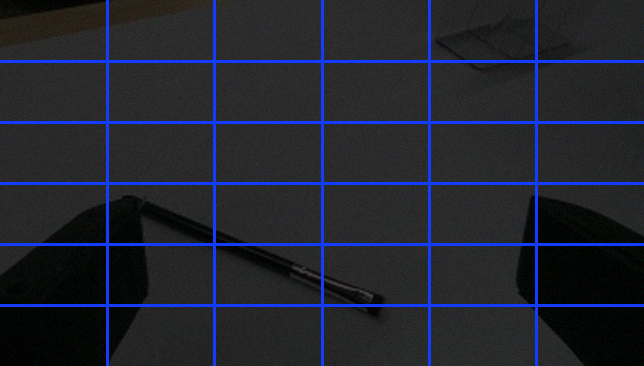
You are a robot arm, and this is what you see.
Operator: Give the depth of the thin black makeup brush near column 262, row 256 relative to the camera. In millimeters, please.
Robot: 208 mm
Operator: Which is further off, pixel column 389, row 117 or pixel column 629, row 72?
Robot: pixel column 629, row 72
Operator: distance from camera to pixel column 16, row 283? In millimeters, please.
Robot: 59 mm
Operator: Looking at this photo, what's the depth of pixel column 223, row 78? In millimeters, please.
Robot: 316 mm
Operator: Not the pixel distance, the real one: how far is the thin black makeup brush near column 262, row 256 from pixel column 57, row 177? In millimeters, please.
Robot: 132 mm
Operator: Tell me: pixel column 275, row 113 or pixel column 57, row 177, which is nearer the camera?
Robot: pixel column 57, row 177
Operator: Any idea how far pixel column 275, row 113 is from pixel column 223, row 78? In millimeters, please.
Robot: 57 mm
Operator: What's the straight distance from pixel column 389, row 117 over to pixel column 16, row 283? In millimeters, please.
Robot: 270 mm
